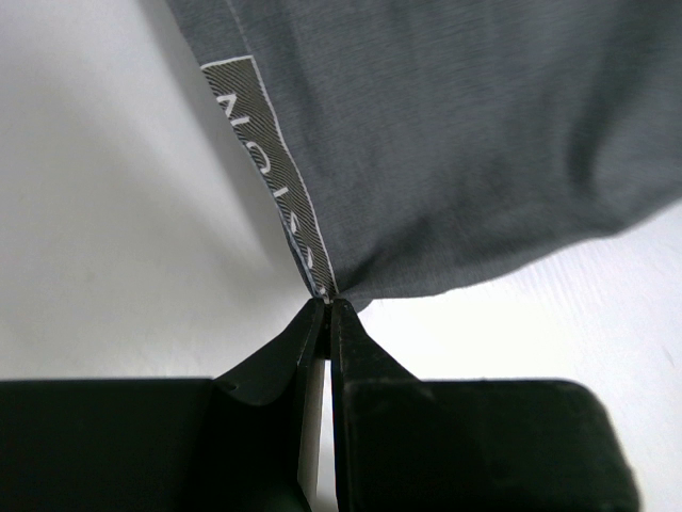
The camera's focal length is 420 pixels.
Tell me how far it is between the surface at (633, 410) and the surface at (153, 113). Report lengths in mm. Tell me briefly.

Estimated: 284 mm.

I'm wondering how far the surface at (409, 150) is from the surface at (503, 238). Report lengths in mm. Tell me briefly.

Somewhere around 54 mm.

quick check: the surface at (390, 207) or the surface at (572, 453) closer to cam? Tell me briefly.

the surface at (572, 453)

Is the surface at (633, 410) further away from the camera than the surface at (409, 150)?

Yes.

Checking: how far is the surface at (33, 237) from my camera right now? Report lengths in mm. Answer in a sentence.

The surface at (33, 237) sits about 149 mm away.

